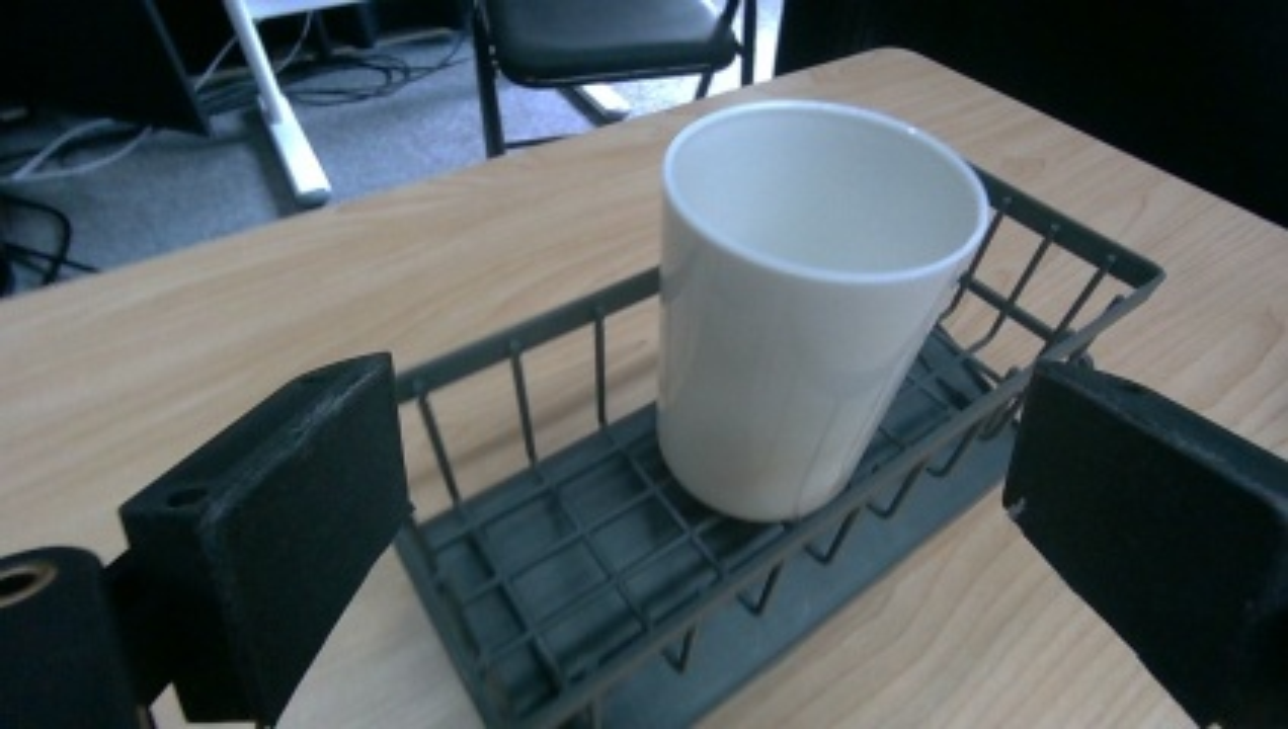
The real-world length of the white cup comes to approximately 113 mm.
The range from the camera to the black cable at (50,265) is 1244 mm.
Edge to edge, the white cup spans 65 mm.
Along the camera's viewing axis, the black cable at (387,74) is 1771 mm out.
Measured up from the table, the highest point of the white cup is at 148 mm.
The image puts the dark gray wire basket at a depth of 202 mm.
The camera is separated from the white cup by 194 mm.
